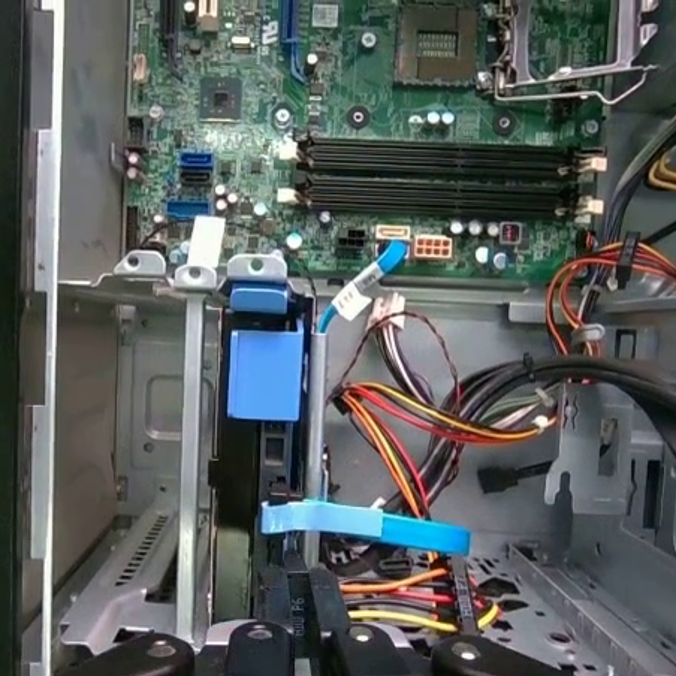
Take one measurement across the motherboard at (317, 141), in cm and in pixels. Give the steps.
Physical size ~ 24.1 cm
Endpoints: (124, 141), (598, 141)
Size in pixels = 598 - 124 = 474 px
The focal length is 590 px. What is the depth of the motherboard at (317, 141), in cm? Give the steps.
Depth = focal length * physical size / size in pixels = 590 * 24.1 / 474 = 30.0 cm
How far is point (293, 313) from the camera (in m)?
0.178
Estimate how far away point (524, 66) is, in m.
0.290
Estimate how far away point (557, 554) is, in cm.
32.3
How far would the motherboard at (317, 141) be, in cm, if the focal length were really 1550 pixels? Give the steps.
Depth = focal length * physical size / size in pixels = 1550 * 24.1 / 474 = 78.8 cm
